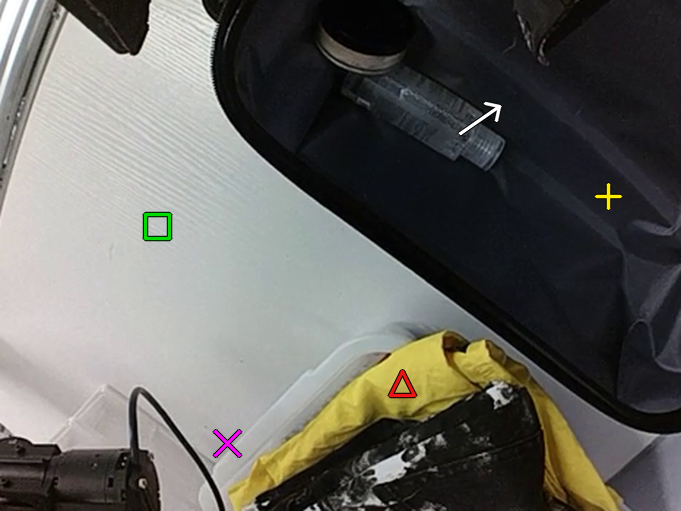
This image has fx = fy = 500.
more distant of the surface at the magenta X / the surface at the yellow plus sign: the surface at the magenta X
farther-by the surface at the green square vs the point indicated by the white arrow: 3.7 inches
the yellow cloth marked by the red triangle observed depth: 11.6 inches
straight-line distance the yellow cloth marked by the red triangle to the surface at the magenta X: 11.1 inches
